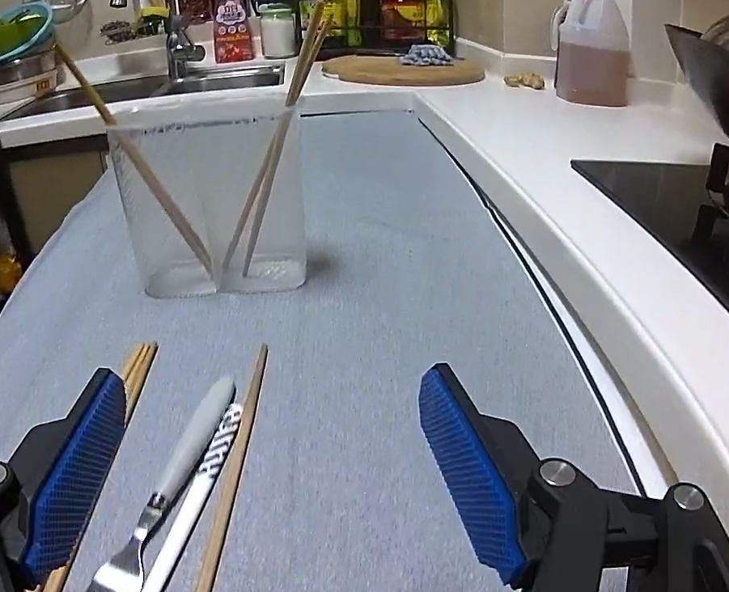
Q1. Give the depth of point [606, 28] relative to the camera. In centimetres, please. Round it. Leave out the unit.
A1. 72

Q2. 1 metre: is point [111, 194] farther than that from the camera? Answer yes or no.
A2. no

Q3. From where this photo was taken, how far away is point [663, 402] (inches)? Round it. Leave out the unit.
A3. 10

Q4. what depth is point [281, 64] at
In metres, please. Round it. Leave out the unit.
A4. 1.17

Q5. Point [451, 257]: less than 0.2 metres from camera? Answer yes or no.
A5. no

